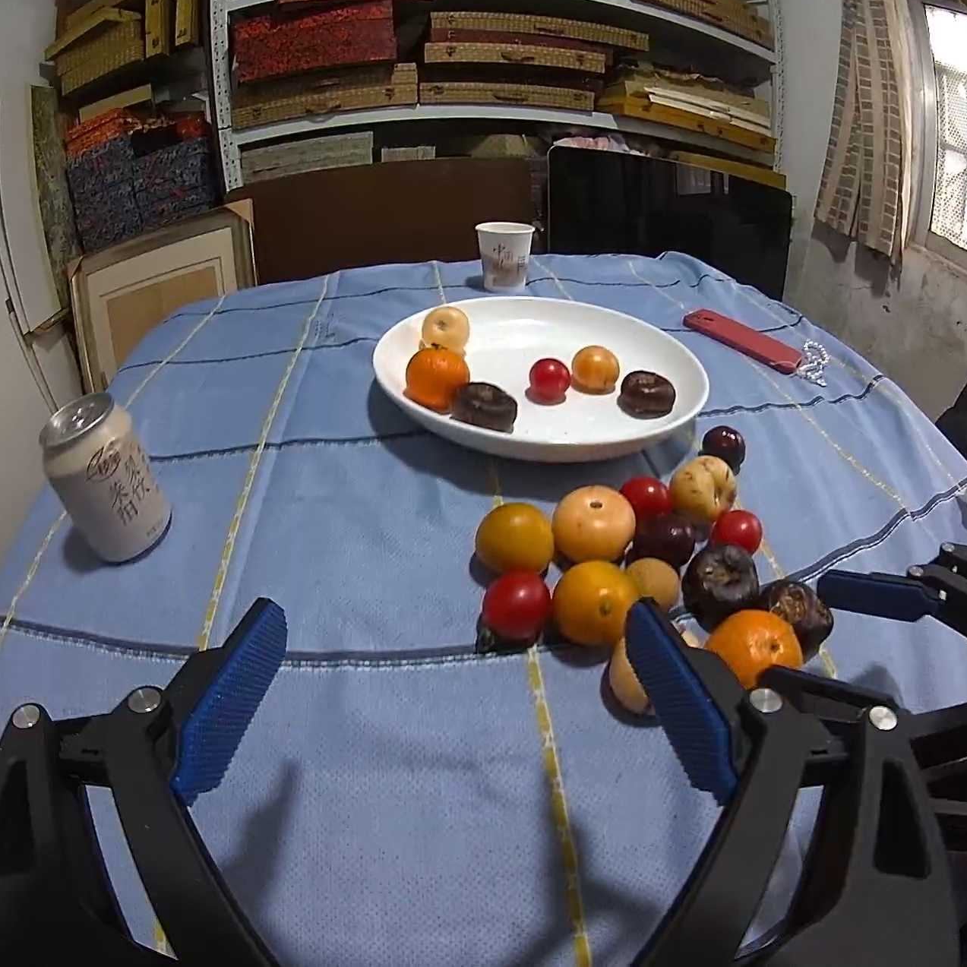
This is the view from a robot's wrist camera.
Identify whichever of the white plate at pixel (518, 330) and the drink can at pixel (96, 464) lies farther from the camera.
the white plate

Looking at the red tomato at pixel (518, 598), how wide is it?
0.029 metres

Depth estimate for the red tomato at pixel (518, 598), please.
0.189 metres

